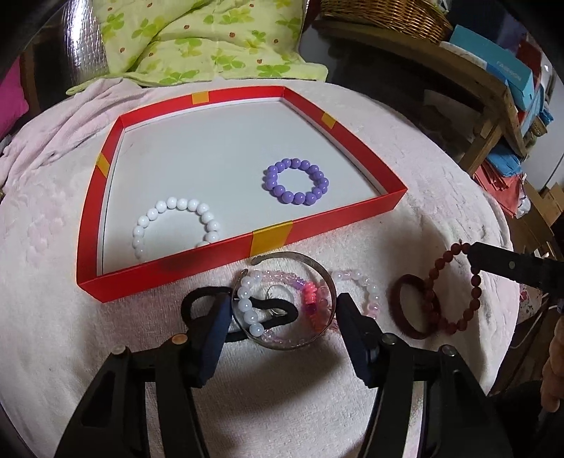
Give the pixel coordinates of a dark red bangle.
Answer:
[414,307]

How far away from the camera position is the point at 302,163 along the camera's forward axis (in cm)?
19.6

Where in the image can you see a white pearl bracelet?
[176, 226]

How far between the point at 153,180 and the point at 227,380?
0.573 ft

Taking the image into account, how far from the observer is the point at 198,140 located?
0.689ft

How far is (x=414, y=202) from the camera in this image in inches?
8.52

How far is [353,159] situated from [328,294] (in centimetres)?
16.3

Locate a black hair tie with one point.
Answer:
(279, 314)

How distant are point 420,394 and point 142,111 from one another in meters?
0.432

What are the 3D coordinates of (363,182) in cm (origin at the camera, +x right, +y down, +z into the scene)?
(8.4, -6.1, 20.7)

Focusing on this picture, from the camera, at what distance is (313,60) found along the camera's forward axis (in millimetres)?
728

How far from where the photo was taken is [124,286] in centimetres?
10.5

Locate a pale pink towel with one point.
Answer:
(423,218)

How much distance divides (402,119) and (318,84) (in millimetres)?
250

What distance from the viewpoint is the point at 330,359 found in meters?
0.113

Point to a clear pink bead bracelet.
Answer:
[367,287]

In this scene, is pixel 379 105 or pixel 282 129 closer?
pixel 282 129

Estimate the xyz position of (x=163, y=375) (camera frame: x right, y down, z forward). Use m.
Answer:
(-0.040, 0.045, 0.054)

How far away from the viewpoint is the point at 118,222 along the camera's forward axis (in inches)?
5.53

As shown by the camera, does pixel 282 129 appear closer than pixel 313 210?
No

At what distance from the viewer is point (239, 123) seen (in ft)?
0.788

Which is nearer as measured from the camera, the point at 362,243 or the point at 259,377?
the point at 259,377

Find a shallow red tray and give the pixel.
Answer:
(176, 268)
